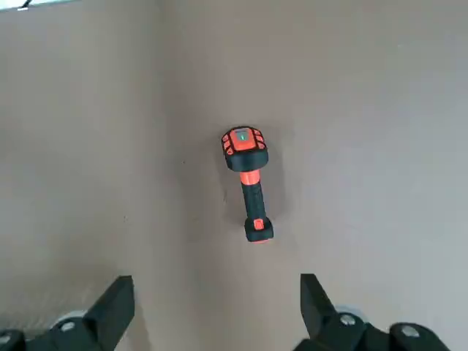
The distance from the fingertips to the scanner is 30.5 centimeters.
